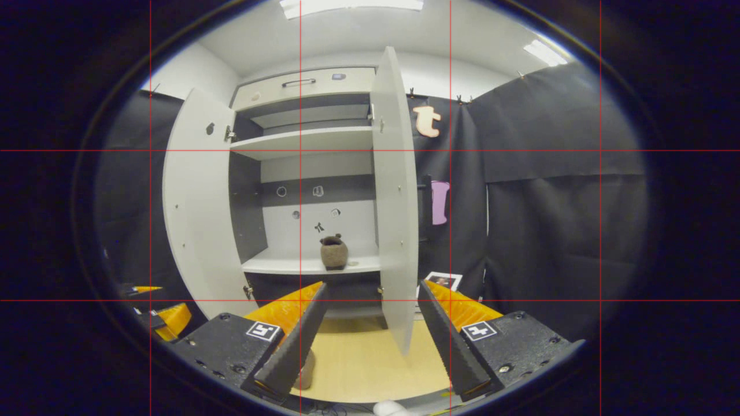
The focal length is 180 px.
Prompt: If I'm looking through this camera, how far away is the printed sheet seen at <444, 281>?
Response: Approximately 76.6 centimetres.

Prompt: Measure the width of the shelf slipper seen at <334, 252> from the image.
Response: Approximately 8.3 centimetres.

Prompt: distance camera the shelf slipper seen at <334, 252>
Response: Approximately 50.6 centimetres.

